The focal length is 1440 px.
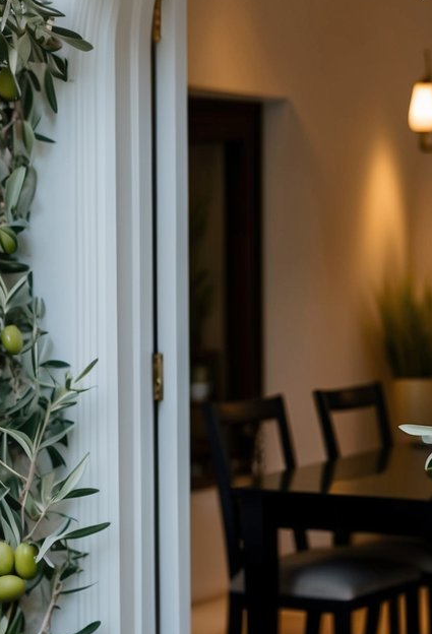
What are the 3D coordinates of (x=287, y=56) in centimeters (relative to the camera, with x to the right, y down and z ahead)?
(34, -125, 688)

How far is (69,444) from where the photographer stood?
3.07 metres

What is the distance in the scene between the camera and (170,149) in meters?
3.14

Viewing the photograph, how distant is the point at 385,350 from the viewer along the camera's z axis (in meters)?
7.57

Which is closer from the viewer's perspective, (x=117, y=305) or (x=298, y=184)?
(x=117, y=305)

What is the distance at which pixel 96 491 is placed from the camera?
2.86 metres

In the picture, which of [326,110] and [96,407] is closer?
[96,407]

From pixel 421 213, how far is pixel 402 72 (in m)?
0.80

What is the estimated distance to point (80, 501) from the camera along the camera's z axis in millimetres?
3048

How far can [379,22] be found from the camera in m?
7.52

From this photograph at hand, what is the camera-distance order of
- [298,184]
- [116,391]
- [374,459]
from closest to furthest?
1. [116,391]
2. [374,459]
3. [298,184]

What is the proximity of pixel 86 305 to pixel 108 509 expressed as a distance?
1.40 ft

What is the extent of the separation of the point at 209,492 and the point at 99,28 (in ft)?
12.7

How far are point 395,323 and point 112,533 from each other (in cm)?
468

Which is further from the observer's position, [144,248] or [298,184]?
[298,184]

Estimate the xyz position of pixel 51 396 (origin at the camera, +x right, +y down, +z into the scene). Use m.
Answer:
(-0.34, 0.16, 3.01)

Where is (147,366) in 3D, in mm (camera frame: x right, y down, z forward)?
(-145, 105, 3096)

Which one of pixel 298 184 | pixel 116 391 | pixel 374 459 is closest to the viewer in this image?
pixel 116 391

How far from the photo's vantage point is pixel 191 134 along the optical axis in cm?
657

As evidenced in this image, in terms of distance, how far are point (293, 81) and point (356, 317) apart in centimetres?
131

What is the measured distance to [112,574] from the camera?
9.92ft

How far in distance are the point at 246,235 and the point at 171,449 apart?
3.80 metres

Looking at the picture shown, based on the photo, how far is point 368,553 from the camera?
4769 mm
